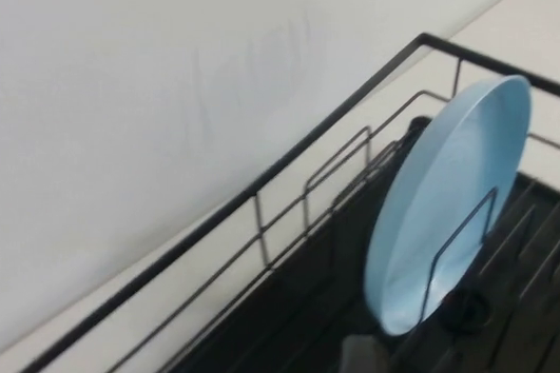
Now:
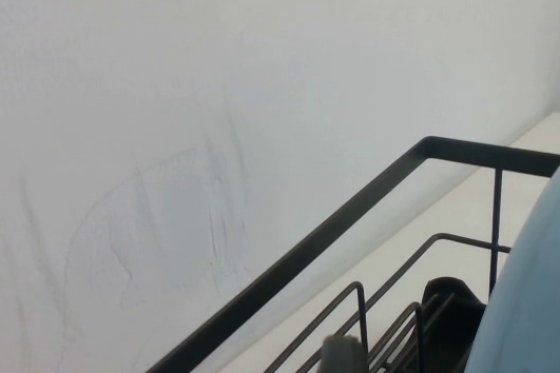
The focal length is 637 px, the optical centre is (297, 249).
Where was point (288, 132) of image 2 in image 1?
[343, 30]
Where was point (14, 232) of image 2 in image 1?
[203, 102]
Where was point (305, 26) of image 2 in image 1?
out of view
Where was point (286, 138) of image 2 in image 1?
[342, 34]
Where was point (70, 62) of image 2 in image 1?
[235, 11]
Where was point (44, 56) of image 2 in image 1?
[225, 10]
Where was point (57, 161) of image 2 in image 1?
[224, 64]
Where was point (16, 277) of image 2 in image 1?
[202, 125]
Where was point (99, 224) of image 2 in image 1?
[240, 95]
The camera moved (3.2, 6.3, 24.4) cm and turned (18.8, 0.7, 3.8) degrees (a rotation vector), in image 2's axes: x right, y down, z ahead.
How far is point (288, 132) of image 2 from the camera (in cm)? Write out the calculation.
Same point in image 1: (343, 30)
Lens distortion: small
Corrected for the turn = (343, 30) rotated by (-18.8, -0.7, -3.8) degrees = (326, 245)
Disparity in y = 245 - 132 = 113 px
Pixels from centre = 245 - 249 = -4 px
Depth = (focal length * move down - pixels from centre * move ahead) / disparity = (637 * 6.3 - (-4) * 24.4) / 113 = (4013.1 - (-97.6)) / 113 = 4110.7 / 113 = 36.4 cm
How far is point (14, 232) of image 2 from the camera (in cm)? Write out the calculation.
Same point in image 1: (203, 102)
Lens distortion: small
Corrected for the turn = (203, 102) rotated by (-18.8, -0.7, -3.8) degrees = (194, 320)
Disparity in x = 194 - 14 = 180 px
Pixels from centre = 194 - 297 = -103 px
Depth = (focal length * move right - pixels from centre * move ahead) / disparity = (637 * 3.2 - (-103) * 24.4) / 180 = (2038.4 - (-2513.2)) / 180 = 4551.6 / 180 = 25.3 cm
